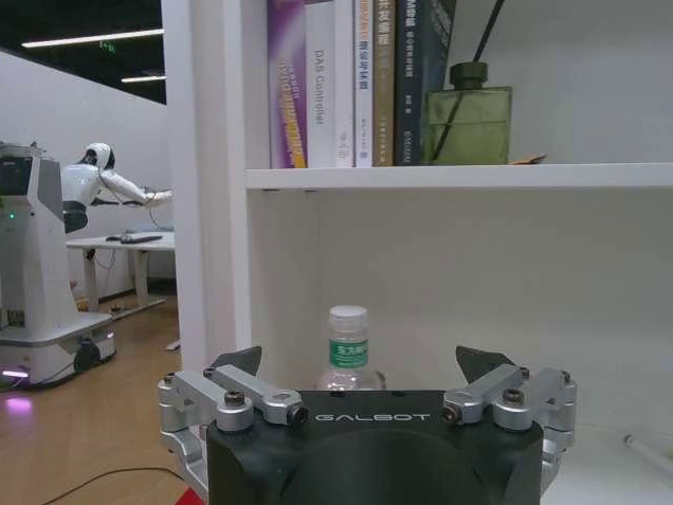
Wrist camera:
Query: What's the camera's distance to point (383, 152) in centimeters? Number only.
Result: 42.2
Query: What's the camera's distance to point (286, 28) in centimeters? Number only.
Result: 43.8
Query: What's the camera's distance to point (421, 331) in centimeters? Number only.
Result: 62.6
Query: What's the camera's distance to point (75, 433) in centimeters? Number only.
Result: 189.0
Query: What's the camera's distance to point (134, 410) in centimeters? Number only.
Result: 209.8
Query: What's the camera's distance to point (38, 382) in centimeters? Number only.
Result: 227.2
Query: I want to know how far point (441, 218) is from the camera. Give it in centimeters. Number only.
Result: 59.8
